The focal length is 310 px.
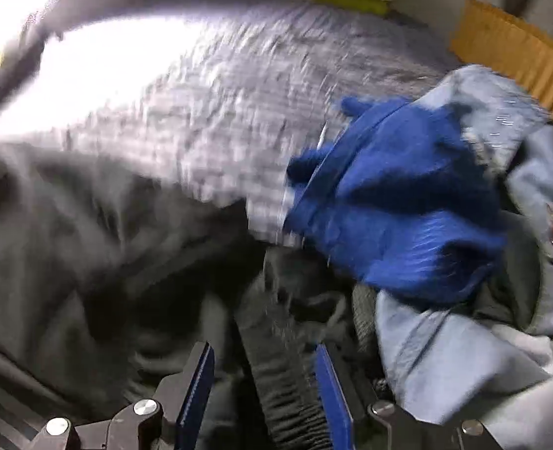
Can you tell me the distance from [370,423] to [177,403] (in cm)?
5.3

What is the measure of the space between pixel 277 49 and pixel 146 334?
0.515 m

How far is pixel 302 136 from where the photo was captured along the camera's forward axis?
334 millimetres

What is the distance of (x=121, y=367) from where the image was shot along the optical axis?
0.533 ft

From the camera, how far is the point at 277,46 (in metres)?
0.504

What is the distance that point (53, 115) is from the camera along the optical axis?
345 mm

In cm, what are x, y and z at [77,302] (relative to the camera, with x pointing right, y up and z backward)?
(-13.9, -5.0, -17.6)

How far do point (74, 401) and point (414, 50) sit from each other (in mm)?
967

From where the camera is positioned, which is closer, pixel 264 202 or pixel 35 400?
pixel 35 400

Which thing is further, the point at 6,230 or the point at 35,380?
the point at 6,230

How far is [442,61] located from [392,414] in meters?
0.952

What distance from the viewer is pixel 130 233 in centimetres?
20.1

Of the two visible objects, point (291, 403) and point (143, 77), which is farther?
point (143, 77)

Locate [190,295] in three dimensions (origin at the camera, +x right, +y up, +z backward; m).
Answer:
(-0.056, -0.046, -0.190)

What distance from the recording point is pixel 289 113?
35.9cm

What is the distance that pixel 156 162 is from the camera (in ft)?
0.956

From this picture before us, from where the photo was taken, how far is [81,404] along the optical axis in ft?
0.468

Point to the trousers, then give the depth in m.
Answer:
[74, 235], 0.198 m

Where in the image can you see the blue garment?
(395, 205)

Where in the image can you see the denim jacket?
(509,349)
